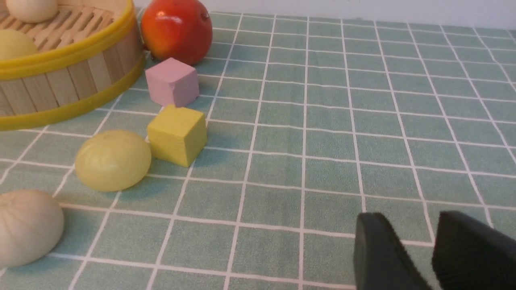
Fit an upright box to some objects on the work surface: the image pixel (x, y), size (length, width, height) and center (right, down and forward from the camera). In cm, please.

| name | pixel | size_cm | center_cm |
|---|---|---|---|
| yellow cube | [177, 136] | [3.7, 3.5, 3.5] | [-6.6, -0.5, 31.2] |

